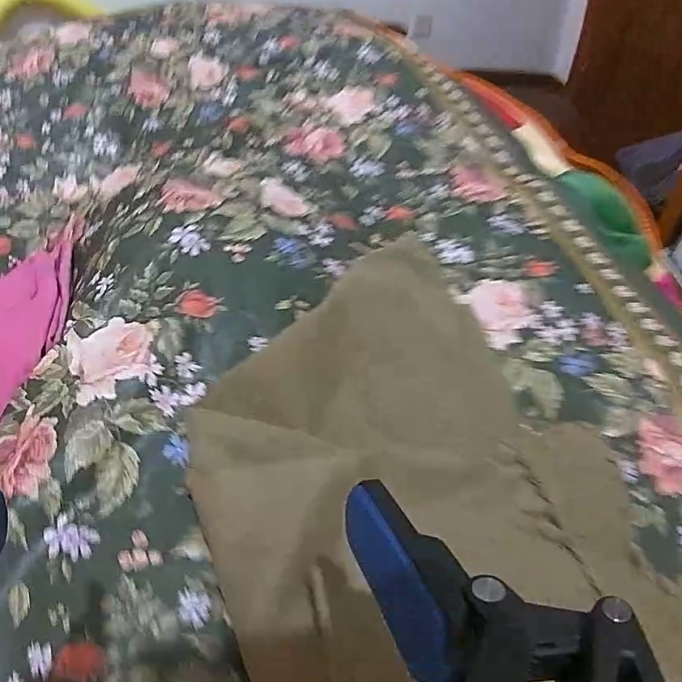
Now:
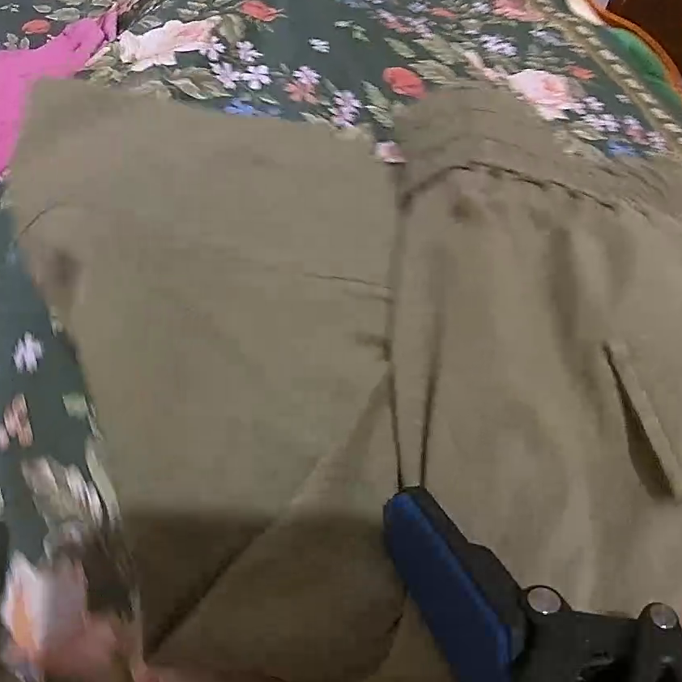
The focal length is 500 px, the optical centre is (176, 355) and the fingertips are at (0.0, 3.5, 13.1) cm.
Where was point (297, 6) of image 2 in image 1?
[238, 286]
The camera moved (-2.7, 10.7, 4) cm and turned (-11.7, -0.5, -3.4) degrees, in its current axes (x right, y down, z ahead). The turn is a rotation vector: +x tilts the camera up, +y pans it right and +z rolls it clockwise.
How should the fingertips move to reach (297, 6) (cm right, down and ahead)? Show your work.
Same point in image 1: (238, 286)
Lens distortion: too large to triangulate
Depth ≈ 22.5 cm
Right of the camera ≈ 6.8 cm
Down from the camera ≈ -19.7 cm
From the fingertips = (right, down, depth) - fingertips = (6.8, -19.7, 22.5) - (0.0, 3.5, 13.1) = (6.8, -23.2, 9.4) cm
Between the fingers? no
